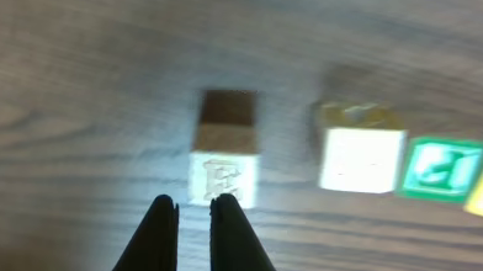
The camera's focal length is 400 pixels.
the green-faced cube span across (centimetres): 3
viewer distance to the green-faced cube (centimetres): 17
